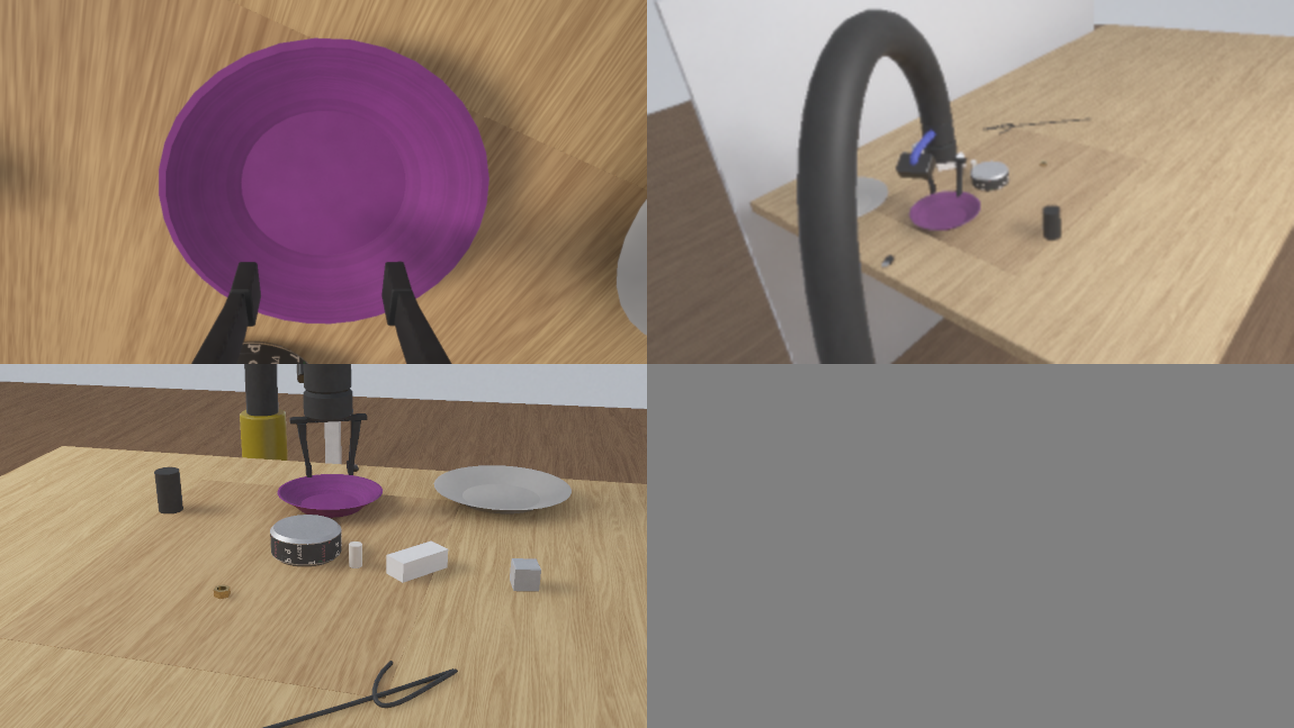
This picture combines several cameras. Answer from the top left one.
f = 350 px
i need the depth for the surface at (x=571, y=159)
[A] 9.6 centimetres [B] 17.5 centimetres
[B]
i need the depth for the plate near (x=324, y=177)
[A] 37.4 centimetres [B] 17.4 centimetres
[B]
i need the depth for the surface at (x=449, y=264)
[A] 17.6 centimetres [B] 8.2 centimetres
[A]
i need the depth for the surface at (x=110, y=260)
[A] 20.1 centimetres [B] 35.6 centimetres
[A]
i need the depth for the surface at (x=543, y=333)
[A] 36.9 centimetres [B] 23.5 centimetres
[B]
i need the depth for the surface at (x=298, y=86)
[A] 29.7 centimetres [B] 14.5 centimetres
[B]
